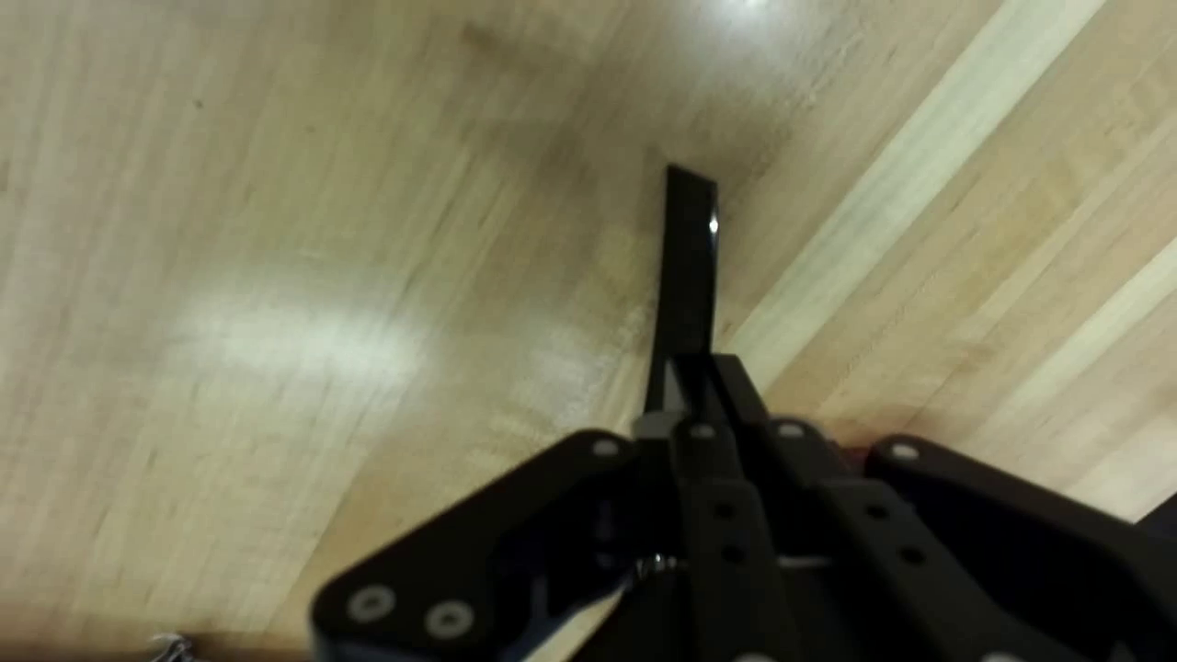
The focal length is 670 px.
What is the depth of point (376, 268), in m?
0.151
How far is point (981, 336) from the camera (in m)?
0.228
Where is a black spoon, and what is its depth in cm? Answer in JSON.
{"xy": [688, 257], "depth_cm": 16.9}
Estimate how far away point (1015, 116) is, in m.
0.175
